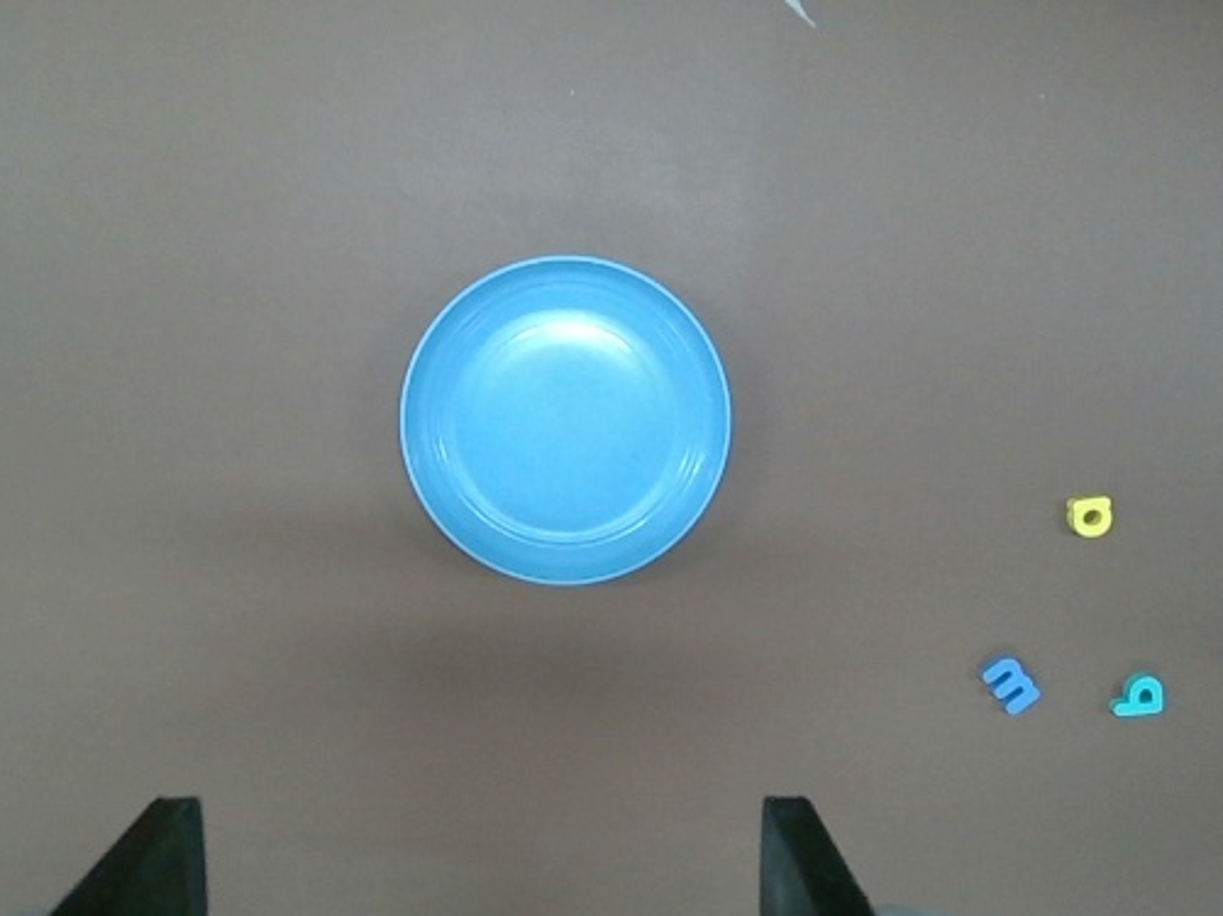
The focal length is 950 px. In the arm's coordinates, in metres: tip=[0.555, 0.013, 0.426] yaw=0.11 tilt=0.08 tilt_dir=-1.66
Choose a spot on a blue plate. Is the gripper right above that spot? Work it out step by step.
Blue plate: pixel (562, 421)
Spot straight below the gripper: (539, 446)
Gap right in the image: about 0.014 m
Gap up in the image: about 0.016 m
Image right, in the arm's axes = (cos(yaw), sin(yaw)) = (cos(0.11), sin(0.11)) = (0.994, 0.110)
Image up, in the arm's axes = (-sin(yaw), cos(yaw)) = (-0.110, 0.994)
Move = gap right * image right + gap up * image up = 0.014 * (0.994, 0.110) + 0.016 * (-0.110, 0.994) = (0.012, 0.017) m
Target = tip + move = (0.555, 0.013) + (0.012, 0.017) = (0.567, 0.030) m
Distance to move = sqrt(0.012^2 + 0.017^2) = 0.021 m
Lined up (within 0.02 m)? 0.021 >= 0.02, so no
